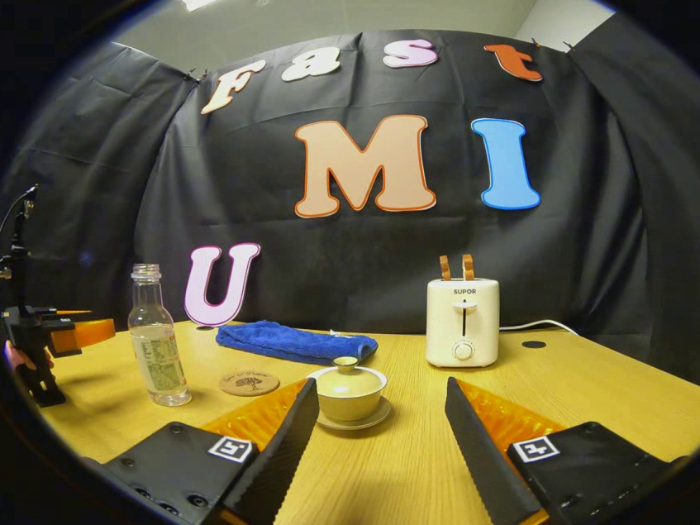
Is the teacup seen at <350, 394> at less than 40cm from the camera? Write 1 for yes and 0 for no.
1
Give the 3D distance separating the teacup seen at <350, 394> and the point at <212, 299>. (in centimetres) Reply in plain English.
73.5cm
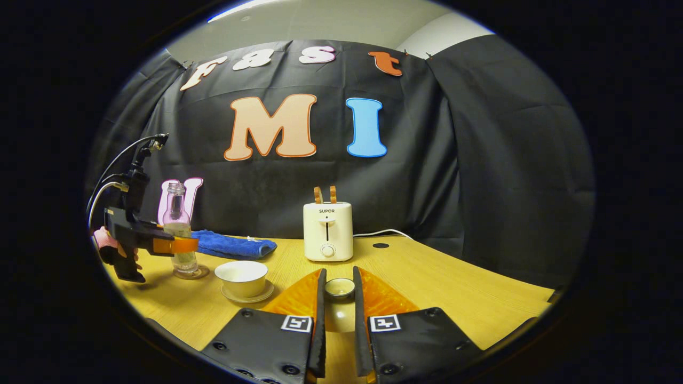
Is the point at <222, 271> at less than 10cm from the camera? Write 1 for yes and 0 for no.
0
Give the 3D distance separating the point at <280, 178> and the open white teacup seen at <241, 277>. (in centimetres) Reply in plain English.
49.5cm
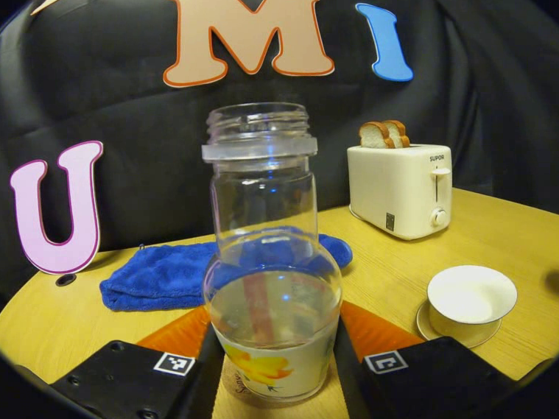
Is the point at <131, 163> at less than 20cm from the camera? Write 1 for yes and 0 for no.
0
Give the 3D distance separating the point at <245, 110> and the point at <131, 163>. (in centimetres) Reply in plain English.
45.0cm
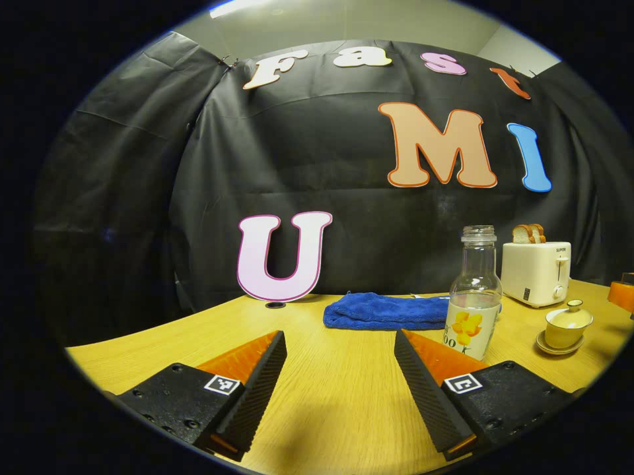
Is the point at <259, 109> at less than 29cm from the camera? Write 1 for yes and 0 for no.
0
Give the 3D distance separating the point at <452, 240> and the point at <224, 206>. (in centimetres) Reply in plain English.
71.8cm
